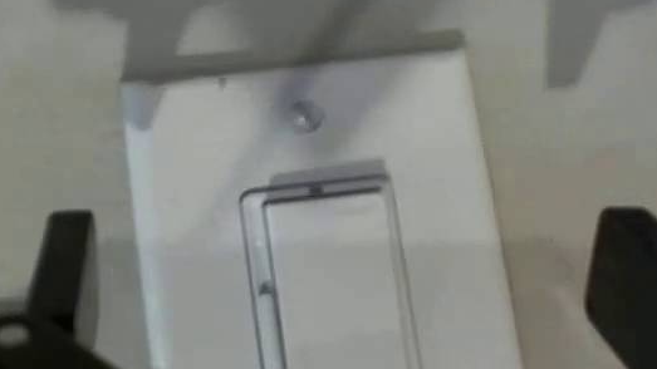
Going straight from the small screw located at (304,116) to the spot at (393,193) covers 1.0 inches.
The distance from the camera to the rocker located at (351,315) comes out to 7.8 inches.
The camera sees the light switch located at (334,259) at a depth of 7.9 inches.
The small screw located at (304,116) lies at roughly 8.0 inches from the camera.
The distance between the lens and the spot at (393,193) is 8.1 inches.
